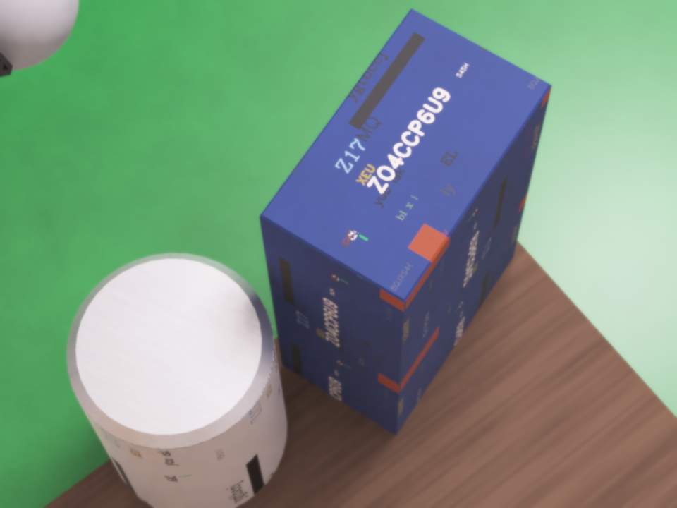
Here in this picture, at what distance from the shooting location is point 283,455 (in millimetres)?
652

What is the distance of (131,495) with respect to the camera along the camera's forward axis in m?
0.65

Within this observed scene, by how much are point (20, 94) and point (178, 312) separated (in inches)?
8.16

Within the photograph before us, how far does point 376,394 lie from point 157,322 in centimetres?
10.5

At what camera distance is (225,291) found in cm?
56.2

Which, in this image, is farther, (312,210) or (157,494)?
(157,494)

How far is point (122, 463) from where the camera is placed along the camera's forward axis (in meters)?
0.59

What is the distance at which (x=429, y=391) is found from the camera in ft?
2.17

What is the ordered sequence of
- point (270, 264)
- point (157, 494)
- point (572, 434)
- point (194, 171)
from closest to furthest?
point (270, 264), point (157, 494), point (572, 434), point (194, 171)

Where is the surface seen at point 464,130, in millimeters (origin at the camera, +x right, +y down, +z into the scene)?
(43, -42, 535)

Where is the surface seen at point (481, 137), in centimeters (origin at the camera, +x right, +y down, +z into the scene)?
(4.9, -4.0, 53.3)

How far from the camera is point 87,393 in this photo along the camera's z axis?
54.8 cm

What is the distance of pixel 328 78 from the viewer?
721mm

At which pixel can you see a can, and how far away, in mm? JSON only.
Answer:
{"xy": [180, 381], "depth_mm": 549}

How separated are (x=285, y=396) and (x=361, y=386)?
5.1cm

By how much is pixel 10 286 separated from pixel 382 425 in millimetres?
174

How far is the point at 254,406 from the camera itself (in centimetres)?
55.2

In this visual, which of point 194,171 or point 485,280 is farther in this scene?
point 194,171
